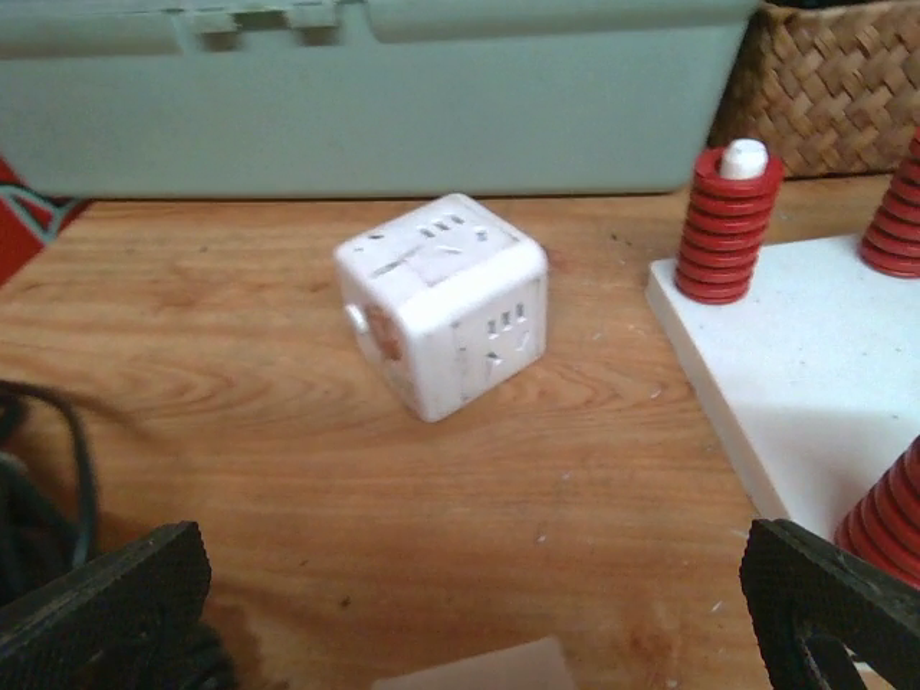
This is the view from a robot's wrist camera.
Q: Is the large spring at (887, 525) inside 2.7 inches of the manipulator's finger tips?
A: nope
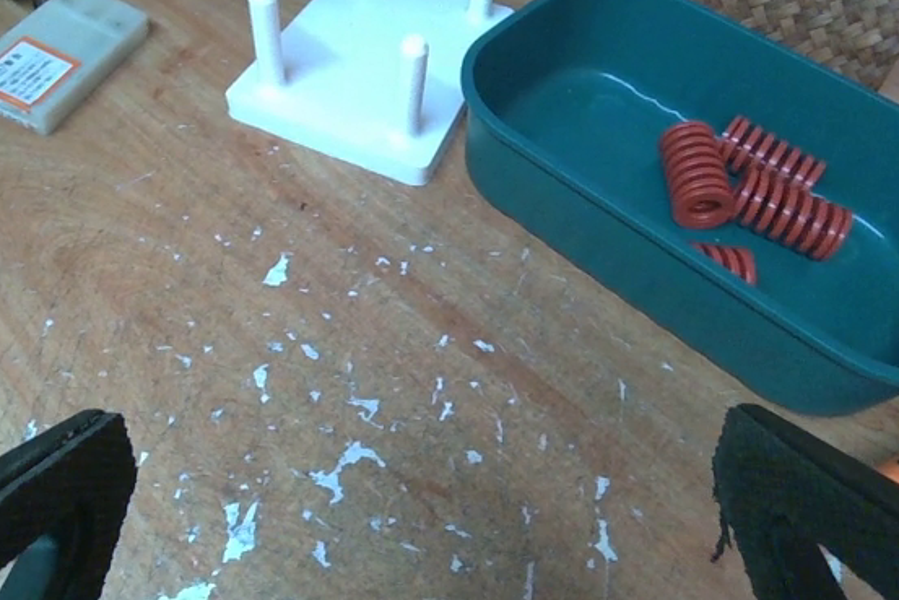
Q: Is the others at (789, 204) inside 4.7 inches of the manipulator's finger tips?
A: nope
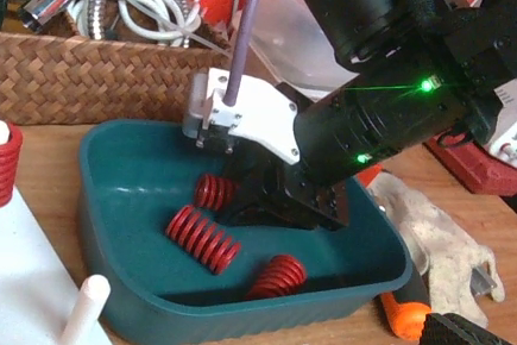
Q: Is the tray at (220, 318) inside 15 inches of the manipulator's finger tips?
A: yep
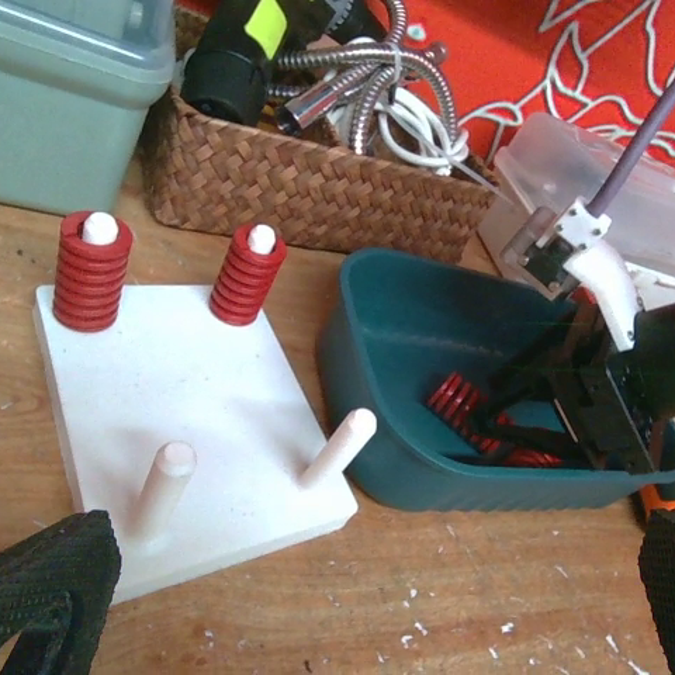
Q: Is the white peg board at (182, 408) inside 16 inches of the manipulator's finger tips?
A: yep
